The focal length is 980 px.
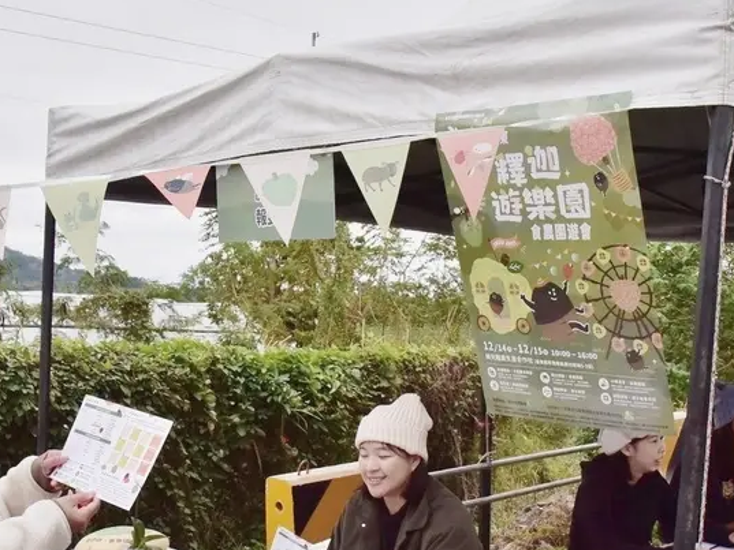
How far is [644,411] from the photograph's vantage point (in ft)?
8.01

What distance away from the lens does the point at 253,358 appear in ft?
19.1

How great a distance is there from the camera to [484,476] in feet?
18.4

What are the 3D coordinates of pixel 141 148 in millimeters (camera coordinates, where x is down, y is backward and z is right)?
(-438, -3478, -783)

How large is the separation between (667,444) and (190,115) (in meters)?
4.36

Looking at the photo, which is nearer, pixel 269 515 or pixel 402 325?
pixel 269 515

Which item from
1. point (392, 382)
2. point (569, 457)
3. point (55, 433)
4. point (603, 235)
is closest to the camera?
point (603, 235)

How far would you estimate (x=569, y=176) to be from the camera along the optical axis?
2463 mm

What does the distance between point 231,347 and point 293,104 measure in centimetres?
322

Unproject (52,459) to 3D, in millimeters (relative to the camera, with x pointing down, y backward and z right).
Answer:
(425, -2257, -723)

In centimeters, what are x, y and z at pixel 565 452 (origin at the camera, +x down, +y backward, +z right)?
(105, -574, 117)

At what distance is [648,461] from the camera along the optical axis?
137 inches

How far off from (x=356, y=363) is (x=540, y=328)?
3.95 m

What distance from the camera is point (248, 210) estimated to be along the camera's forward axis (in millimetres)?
3139

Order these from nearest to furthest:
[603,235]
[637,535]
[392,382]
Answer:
[603,235], [637,535], [392,382]

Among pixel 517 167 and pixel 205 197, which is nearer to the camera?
pixel 517 167

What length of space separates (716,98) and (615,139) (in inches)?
10.0

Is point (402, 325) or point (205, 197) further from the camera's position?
point (402, 325)

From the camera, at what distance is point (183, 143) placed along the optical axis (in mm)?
3335

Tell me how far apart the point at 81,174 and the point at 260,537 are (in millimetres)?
3130

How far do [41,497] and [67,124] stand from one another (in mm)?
1859

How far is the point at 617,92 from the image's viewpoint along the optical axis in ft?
7.65

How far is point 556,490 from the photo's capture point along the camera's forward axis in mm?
8171
